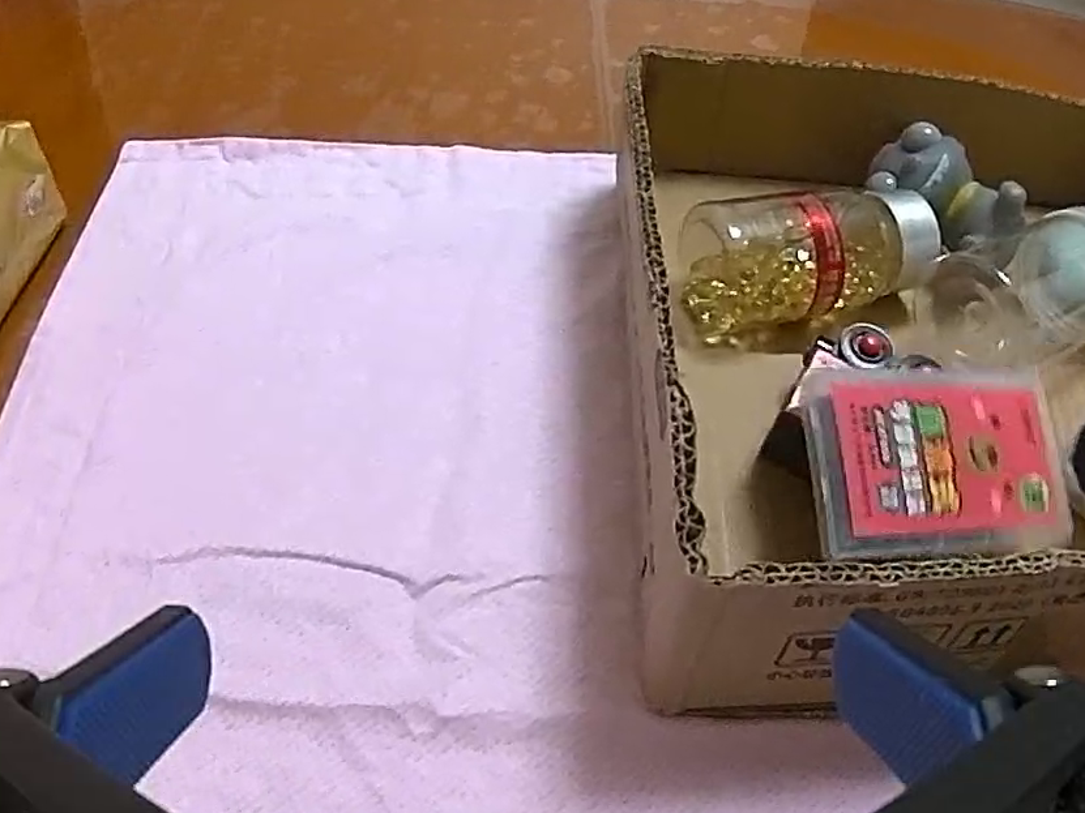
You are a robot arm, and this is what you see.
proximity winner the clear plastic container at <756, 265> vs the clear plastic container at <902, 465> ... clear plastic container at <902, 465>
